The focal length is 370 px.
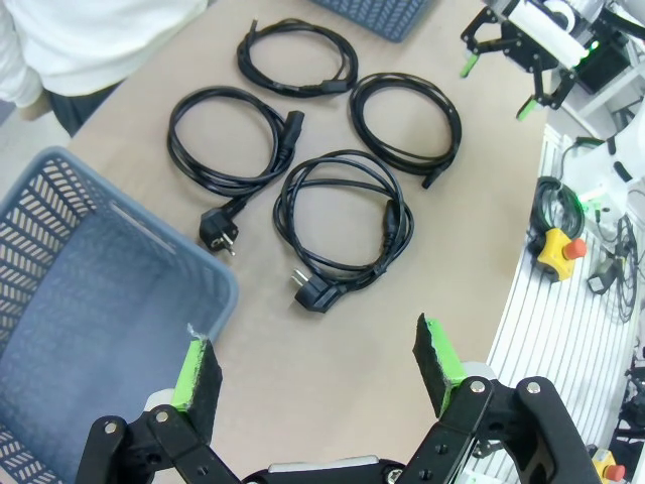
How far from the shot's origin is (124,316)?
33.9 cm

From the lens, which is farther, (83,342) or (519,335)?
(519,335)

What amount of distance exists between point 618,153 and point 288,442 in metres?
0.814

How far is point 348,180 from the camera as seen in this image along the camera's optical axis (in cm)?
43.2

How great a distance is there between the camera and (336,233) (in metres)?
0.418

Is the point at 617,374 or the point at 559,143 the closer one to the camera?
the point at 617,374

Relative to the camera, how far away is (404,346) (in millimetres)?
399

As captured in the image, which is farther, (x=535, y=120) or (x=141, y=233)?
(x=535, y=120)

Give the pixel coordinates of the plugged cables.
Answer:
(343, 216)

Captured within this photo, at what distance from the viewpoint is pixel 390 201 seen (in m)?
0.435

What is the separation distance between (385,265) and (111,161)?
1.138 ft

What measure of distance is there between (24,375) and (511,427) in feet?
1.461

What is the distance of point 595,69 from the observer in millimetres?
1646

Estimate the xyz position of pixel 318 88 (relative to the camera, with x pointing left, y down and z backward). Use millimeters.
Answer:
(8, -207, -447)

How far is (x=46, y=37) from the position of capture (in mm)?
325

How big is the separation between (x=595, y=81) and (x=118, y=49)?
255.5cm

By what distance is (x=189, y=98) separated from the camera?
413mm

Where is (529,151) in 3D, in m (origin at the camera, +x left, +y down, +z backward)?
(-0.347, -0.162, -0.539)
